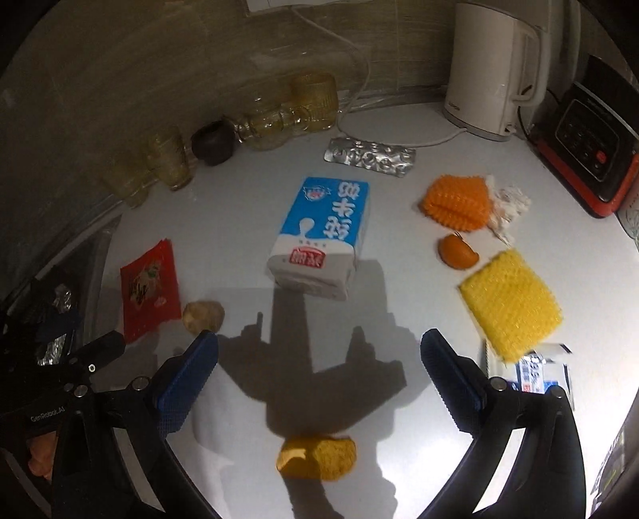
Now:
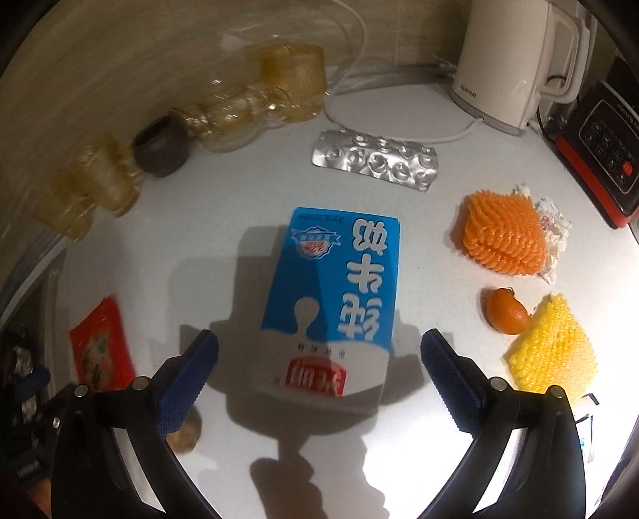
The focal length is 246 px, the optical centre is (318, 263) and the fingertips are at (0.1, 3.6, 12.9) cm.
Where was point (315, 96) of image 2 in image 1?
[329, 113]
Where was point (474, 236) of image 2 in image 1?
[428, 199]
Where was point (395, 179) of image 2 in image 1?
[380, 170]
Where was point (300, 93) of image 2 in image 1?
[318, 111]
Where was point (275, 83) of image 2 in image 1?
[300, 103]
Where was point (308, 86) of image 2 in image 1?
[324, 106]
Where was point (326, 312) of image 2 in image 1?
[318, 225]
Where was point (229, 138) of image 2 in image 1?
[265, 141]
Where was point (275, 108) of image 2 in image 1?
[300, 121]
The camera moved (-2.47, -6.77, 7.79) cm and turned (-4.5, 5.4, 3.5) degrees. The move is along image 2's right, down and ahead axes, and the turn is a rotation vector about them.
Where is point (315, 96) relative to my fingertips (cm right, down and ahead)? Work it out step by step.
In image 1: (329, 113)
Lens distortion: too large to triangulate
Estimated depth ~ 23.6 cm
Right of the camera ~ -0.3 cm
Down from the camera ~ -19.2 cm
From the fingertips = (right, down, depth) - fingertips = (-0.3, -19.2, 23.6) - (0.1, 3.6, 12.9) = (-0.4, -22.8, 10.7) cm
Between the fingers? no
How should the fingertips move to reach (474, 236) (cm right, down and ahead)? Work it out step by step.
In image 1: (428, 199)
Lens distortion: too large to triangulate
Estimated depth ~ 14.5 cm
Right of the camera ~ 10.8 cm
Down from the camera ~ -1.9 cm
From the fingertips = (right, down, depth) - fingertips = (10.8, -1.9, 14.5) - (0.1, 3.6, 12.9) = (10.7, -5.5, 1.6) cm
Between the fingers? no
